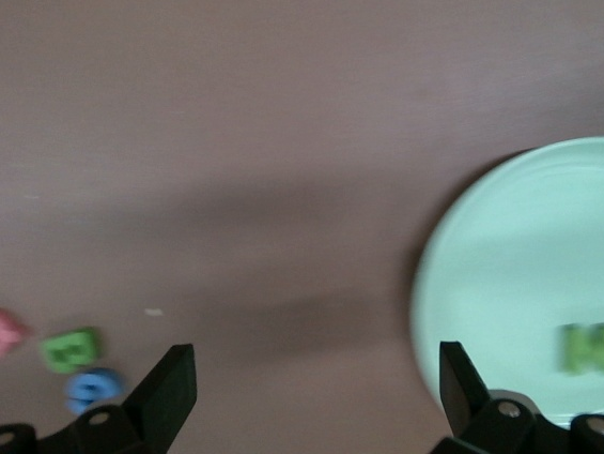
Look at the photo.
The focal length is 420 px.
* **remaining gripper advance to the plate located at (514, 260) (centimetres):** 9.0
* **L/R offset from the gripper to the plate located at (514, 260) (centimetres):** right: 11.6
